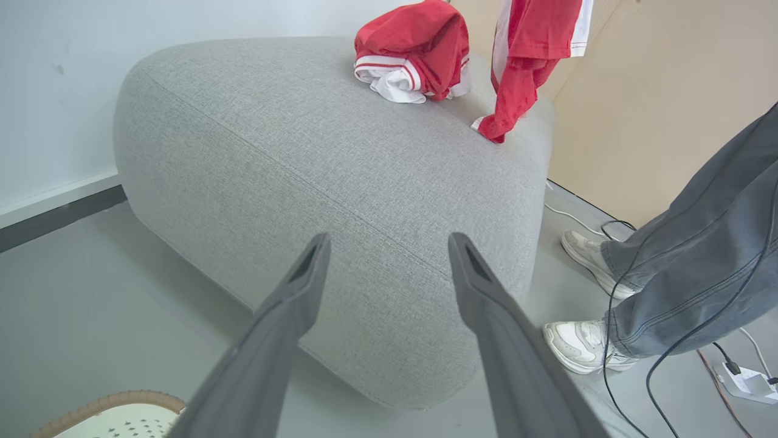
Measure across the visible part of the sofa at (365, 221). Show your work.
Physical span: about 54.1 cm
Edges: (123, 185), (536, 247)
Span in pixels = sqrt((536 - 123)^2 + (247 - 185)^2) = 418 px
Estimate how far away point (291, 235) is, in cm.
29.7
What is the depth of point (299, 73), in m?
0.373
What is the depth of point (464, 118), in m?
0.457
